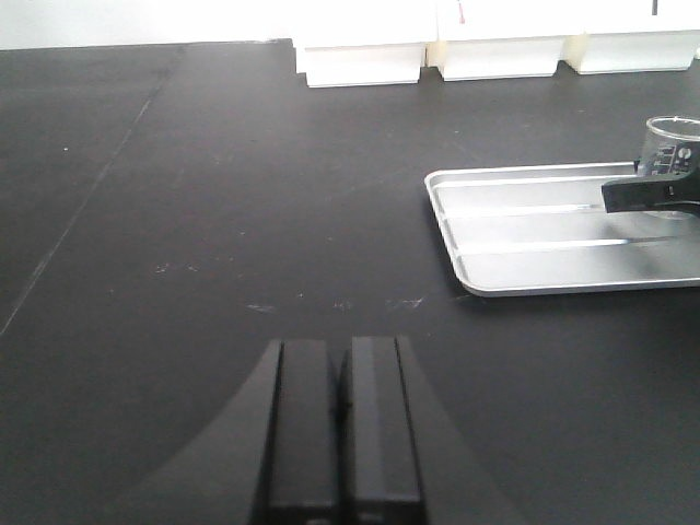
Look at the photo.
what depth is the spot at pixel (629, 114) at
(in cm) 53.7 cm.
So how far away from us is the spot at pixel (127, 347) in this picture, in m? 0.307 m.
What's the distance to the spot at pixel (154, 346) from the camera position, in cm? 30.7 cm.
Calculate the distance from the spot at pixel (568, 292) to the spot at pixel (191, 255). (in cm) 24.6 cm.
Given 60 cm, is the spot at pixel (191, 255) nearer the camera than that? Yes.
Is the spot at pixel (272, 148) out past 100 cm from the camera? No.
